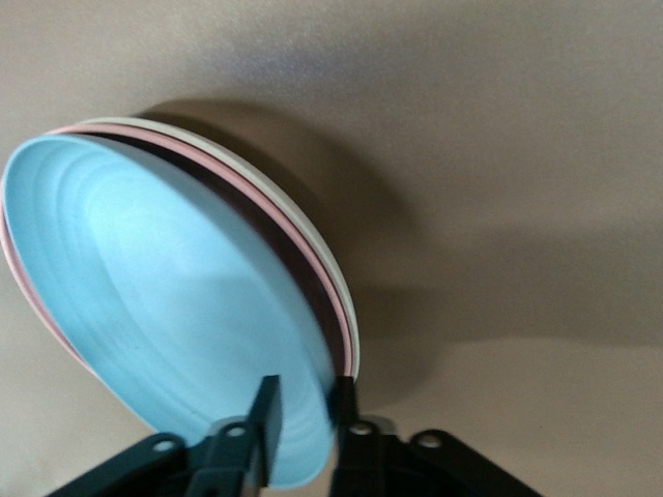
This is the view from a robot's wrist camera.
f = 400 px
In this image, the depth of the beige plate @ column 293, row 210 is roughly 144 mm.
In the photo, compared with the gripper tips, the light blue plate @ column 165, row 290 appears higher.
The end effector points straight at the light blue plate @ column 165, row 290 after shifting 75 mm to the left and 34 mm up.
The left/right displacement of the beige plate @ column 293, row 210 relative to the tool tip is 4 mm to the left.
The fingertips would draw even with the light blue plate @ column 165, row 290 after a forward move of 45 mm.
